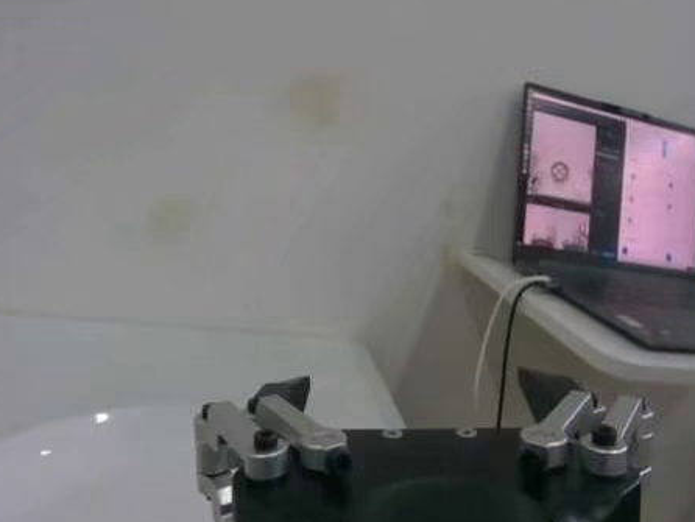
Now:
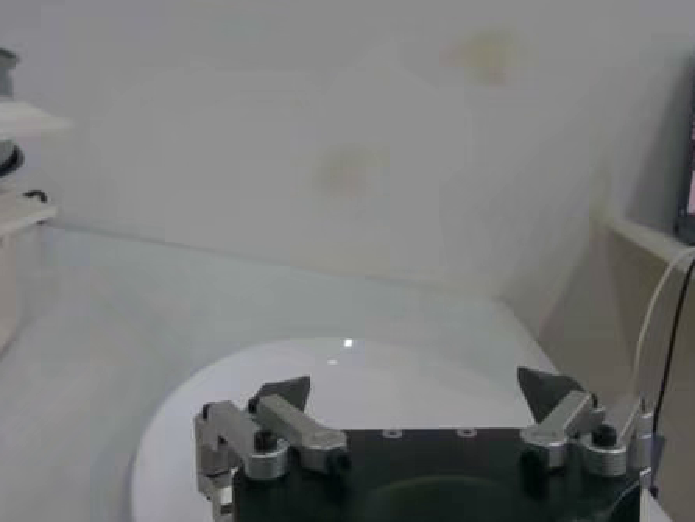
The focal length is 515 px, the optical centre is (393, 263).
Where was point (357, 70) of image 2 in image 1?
[180, 118]
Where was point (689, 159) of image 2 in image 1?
[522, 193]
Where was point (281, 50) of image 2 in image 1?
[93, 100]
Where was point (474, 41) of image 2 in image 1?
[302, 86]
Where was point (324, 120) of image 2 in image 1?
[149, 170]
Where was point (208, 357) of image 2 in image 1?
out of view
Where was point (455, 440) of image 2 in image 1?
on the gripper
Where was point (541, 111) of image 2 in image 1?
[378, 151]
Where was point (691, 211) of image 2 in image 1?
[527, 241]
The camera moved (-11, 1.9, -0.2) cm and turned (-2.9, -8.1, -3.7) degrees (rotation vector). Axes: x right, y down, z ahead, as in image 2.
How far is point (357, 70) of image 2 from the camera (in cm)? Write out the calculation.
In image 1: (180, 118)
Lens distortion: small
Corrected for the turn = (180, 118) rotated by (2.9, 8.1, 3.7) degrees = (269, 86)
Parallax in x = 269 − 357 = -88 px
Pixels from centre = 269 − 393 = -124 px
Depth = (focal length × move right − pixels from centre × move ahead) / parallax = (515 × (-11) − (-124) × (-0.2)) / (-88) = (-5665 − 24.8) / (-88) = -5689.8 / (-88) = 64.7 cm
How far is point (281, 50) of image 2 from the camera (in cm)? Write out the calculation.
In image 1: (93, 100)
Lens distortion: small
Corrected for the turn = (93, 100) rotated by (2.9, 8.1, 3.7) degrees = (190, 67)
Parallax in x = 190 − 281 = -91 px
Pixels from centre = 190 − 393 = -203 px
Depth = (focal length × move right − pixels from centre × move ahead) / parallax = (515 × (-11) − (-203) × (-0.2)) / (-91) = (-5665 − 40.6) / (-91) = -5705.6 / (-91) = 62.7 cm
